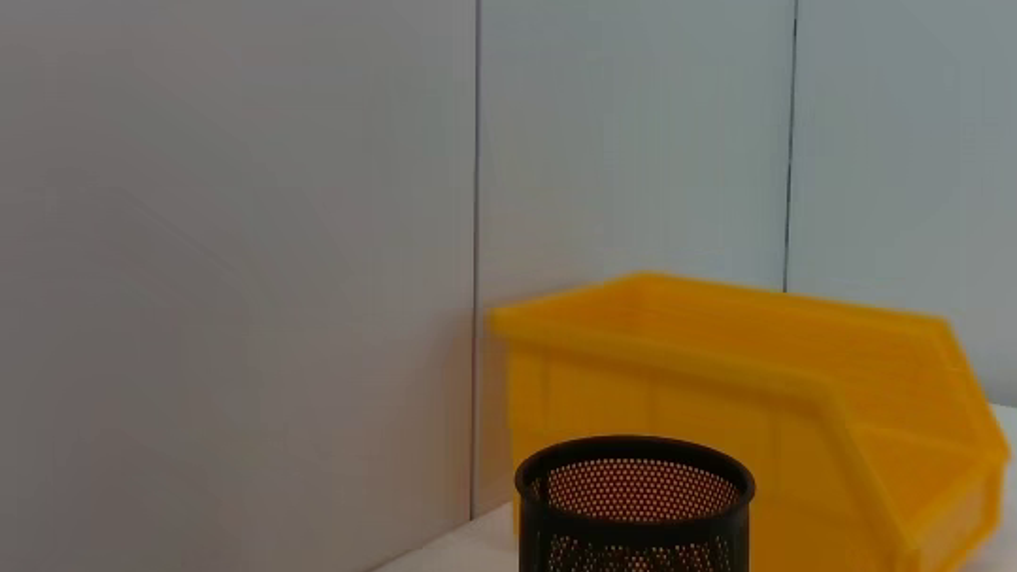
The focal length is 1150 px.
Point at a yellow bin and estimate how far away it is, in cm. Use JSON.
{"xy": [836, 416], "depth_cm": 46.4}
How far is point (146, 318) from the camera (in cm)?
43.3
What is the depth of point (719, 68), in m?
0.82
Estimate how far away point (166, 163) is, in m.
0.43
